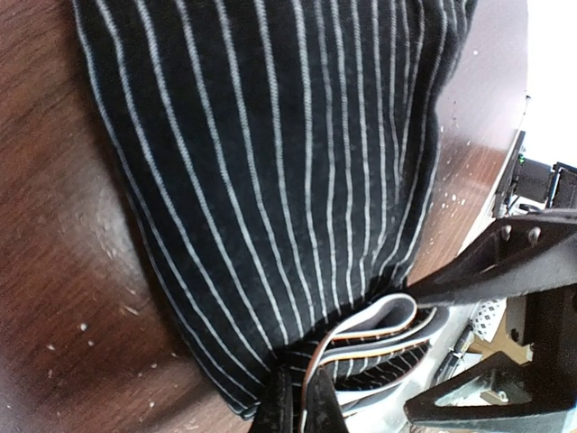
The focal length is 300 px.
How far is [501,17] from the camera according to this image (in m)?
0.192

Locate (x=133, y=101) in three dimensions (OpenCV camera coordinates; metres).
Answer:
(-0.028, -0.021, 0.044)

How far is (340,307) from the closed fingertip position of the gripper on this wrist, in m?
0.029

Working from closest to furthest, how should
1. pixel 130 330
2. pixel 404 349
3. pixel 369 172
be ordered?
pixel 130 330 < pixel 369 172 < pixel 404 349

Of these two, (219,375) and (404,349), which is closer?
(219,375)

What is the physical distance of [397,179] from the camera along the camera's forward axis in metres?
0.091

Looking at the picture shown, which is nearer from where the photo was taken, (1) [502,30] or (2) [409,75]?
(2) [409,75]

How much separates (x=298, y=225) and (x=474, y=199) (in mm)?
245

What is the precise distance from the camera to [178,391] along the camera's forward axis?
0.077 meters

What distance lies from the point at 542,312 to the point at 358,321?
11.2 centimetres

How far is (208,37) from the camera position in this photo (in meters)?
0.046

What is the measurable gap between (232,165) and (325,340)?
0.062 meters

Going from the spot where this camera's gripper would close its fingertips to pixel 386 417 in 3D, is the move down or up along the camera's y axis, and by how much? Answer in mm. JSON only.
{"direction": "down", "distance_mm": 194}

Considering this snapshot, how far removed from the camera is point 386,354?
0.345 ft

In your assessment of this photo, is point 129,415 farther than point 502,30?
No

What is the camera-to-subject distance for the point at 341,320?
98mm

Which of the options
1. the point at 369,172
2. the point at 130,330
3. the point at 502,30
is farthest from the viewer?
the point at 502,30

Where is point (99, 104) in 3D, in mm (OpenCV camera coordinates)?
(-33, -21, 41)

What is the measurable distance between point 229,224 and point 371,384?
0.085m

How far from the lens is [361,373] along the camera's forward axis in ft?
0.341

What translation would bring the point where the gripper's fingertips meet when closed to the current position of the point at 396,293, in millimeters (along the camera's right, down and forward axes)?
(36, -27, 13)

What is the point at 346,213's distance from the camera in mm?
82

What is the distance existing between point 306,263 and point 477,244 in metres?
0.095

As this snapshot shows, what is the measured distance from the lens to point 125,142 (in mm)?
46

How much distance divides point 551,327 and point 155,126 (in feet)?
0.601

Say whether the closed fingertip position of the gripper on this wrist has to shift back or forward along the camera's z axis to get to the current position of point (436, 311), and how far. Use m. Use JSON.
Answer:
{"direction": "forward", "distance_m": 0.022}

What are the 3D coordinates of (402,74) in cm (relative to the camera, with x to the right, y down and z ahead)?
(3.1, -4.5, 7.8)
